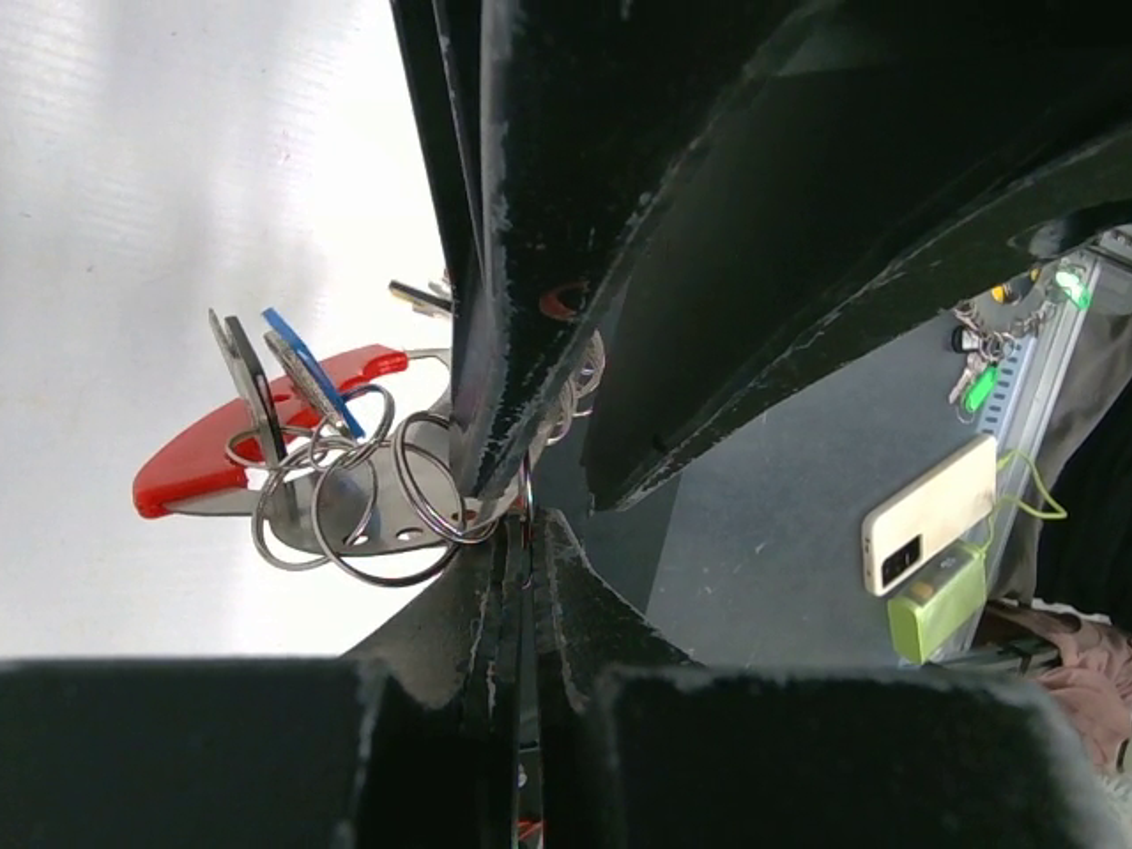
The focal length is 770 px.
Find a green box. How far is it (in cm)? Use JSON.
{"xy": [936, 602], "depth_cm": 65.4}
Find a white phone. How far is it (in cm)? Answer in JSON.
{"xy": [929, 513], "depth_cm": 64.0}
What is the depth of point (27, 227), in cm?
27.7
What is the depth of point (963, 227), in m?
0.064
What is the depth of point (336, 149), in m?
0.324
